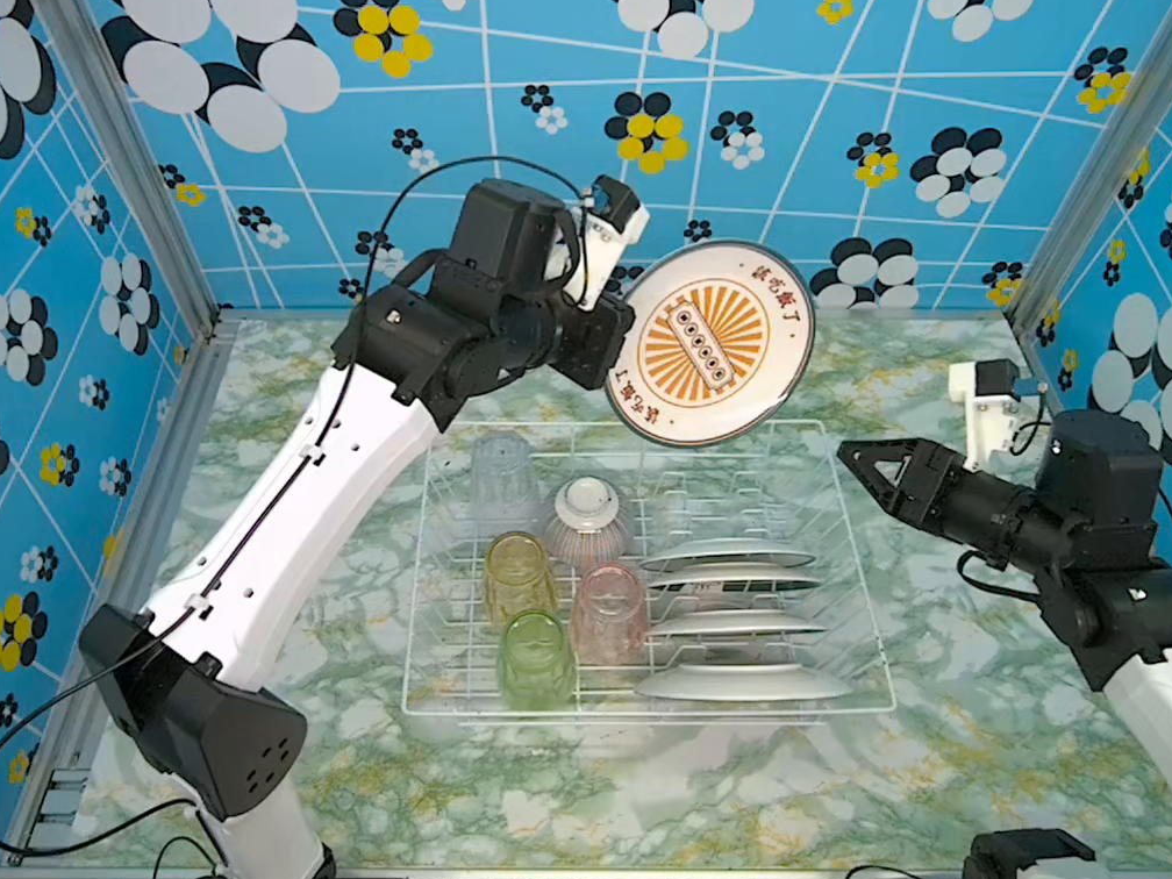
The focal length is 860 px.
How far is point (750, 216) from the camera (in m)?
1.15
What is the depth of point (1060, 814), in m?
0.81
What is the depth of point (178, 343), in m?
1.22
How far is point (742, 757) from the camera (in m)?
0.85
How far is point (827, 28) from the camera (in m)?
0.94
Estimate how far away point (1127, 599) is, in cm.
52.6
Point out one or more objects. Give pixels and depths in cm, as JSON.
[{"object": "yellow drinking glass", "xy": [516, 569], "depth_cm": 93.6}]
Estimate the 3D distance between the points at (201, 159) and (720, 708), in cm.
89.1
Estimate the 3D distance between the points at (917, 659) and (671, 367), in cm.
43.4
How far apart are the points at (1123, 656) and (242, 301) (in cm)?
112.9
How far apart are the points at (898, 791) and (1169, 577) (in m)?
0.40
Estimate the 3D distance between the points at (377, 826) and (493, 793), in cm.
11.2
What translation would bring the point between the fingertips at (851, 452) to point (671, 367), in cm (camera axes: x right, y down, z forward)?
-15.3, -7.4, 2.4
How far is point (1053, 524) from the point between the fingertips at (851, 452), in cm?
17.5
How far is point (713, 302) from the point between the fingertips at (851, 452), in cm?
17.7
